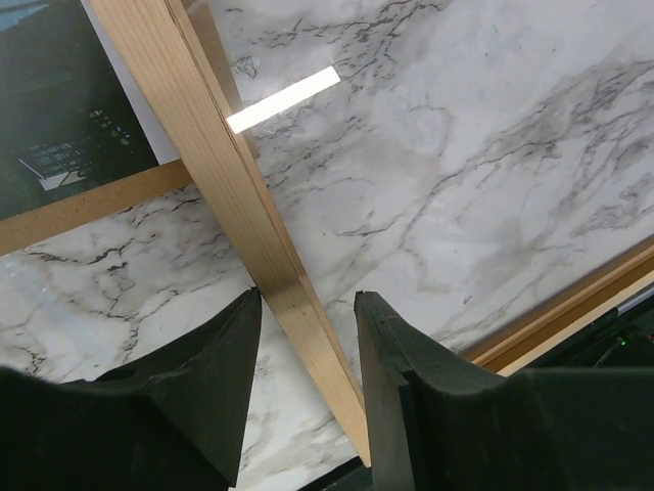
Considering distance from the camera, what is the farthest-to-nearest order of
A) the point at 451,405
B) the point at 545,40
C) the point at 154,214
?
the point at 545,40 > the point at 154,214 > the point at 451,405

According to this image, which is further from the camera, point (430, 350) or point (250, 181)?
point (250, 181)

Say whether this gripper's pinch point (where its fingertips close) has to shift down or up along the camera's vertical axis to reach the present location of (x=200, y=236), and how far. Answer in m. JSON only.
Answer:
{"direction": "up", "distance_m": 0.024}

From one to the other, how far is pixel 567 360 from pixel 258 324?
0.34 meters

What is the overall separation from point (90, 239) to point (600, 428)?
14.8 centimetres

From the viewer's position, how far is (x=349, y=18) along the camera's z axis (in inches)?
5.16

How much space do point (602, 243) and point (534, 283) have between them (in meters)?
0.06

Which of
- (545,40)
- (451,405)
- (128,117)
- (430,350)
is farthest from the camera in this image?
(545,40)

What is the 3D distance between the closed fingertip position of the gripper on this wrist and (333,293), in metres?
0.05

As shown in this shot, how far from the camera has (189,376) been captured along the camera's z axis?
0.237ft

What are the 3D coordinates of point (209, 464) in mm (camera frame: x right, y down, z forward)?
(-22, 40, 74)

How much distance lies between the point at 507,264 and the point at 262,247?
0.17m

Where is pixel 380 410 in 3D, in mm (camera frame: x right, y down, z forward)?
(11, 36, 90)

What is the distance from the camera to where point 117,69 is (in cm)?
11.2

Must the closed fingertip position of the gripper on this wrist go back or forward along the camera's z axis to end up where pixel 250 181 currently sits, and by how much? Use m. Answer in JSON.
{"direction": "back", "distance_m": 0.030}

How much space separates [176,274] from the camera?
6.13 inches

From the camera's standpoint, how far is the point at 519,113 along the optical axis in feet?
0.60

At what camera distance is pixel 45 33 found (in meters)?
0.10

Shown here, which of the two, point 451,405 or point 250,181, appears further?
point 250,181

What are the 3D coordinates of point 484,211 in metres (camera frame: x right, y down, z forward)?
(0.081, -0.020, 0.208)

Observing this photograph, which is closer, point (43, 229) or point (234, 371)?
point (234, 371)

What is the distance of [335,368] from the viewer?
185mm

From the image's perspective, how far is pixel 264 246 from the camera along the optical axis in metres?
0.13

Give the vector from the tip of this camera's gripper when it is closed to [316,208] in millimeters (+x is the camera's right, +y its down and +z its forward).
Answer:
(1, -36, 16)

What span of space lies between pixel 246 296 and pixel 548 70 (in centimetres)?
16.2

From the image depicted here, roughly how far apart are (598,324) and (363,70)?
0.33 m

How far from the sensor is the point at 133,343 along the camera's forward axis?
165mm
